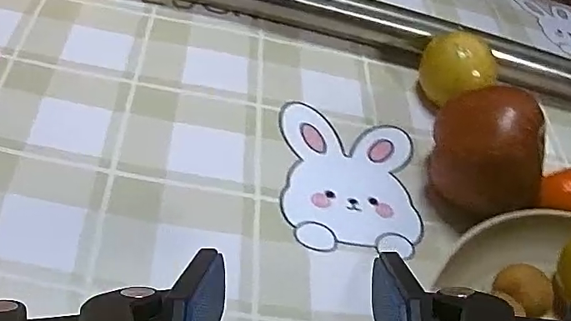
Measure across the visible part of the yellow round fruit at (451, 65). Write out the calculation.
True size ≈ 4.7 cm
Endpoints: (418, 79), (489, 49)
Size in the image = √((489 - 418)² + (79 - 49)²) = 77 px
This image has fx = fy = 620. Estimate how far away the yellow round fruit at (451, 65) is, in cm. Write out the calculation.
Depth = focal length × true size / size in the image = 620 × 4.7 / 77 = 37.8 cm
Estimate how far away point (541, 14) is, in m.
0.530
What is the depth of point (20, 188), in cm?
24.6
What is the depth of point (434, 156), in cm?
30.0
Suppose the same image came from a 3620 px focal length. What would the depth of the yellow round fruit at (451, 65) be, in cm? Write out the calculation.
Depth = focal length × true size / size in the image = 3620 × 4.7 / 77 = 221.0 cm
